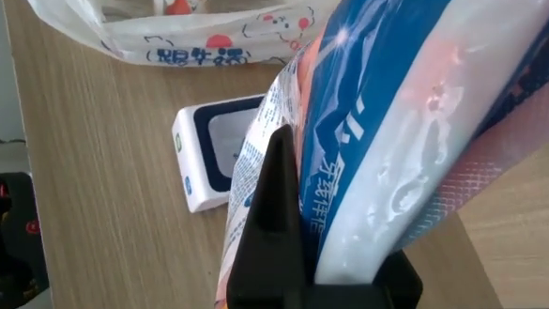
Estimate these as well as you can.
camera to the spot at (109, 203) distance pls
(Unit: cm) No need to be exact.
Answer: 28 centimeters.
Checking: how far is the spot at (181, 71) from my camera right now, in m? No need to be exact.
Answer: 0.35 meters.
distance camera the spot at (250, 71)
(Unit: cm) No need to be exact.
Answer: 39 centimeters.
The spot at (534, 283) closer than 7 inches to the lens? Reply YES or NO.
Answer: NO.
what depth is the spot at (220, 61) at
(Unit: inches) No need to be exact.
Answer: 14 inches.
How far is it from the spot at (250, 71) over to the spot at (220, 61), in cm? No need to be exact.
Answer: 4 centimeters.
